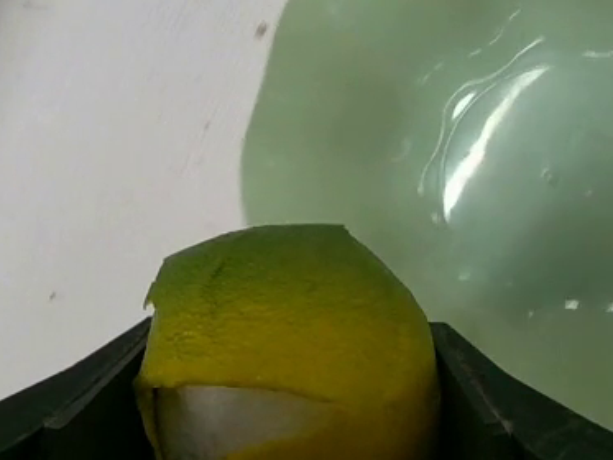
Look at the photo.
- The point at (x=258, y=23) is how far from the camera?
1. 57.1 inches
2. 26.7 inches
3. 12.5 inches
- 3.
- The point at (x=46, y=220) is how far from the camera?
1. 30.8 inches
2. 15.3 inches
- 2.
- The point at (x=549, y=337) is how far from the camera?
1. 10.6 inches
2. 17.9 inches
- 1.
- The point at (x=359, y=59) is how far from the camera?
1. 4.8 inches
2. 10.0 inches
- 2.
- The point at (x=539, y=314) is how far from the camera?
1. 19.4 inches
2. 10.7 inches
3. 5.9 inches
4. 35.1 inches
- 2.
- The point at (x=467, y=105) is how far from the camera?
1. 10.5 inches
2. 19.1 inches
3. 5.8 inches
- 1.
